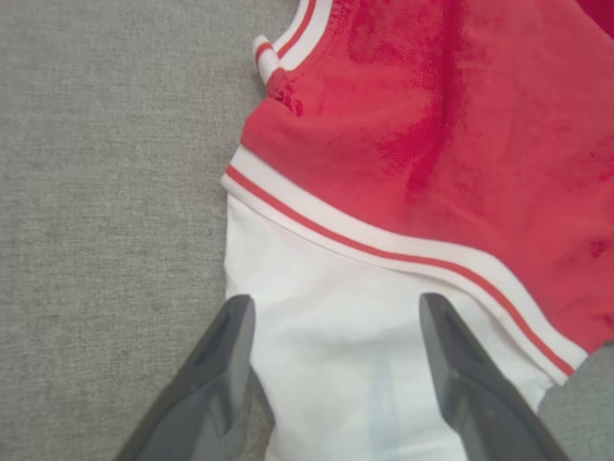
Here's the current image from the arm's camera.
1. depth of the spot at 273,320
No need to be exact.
About 13 centimetres from the camera.
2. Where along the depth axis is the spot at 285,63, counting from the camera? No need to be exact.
That's 19 centimetres.
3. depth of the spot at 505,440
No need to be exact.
About 6 centimetres.
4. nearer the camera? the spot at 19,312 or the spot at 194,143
The nearer one is the spot at 19,312.
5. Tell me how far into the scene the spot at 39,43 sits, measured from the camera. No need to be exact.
Somewhere near 18 centimetres.
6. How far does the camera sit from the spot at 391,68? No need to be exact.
About 19 centimetres.
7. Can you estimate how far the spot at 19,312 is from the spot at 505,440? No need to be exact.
Looks like 14 centimetres.
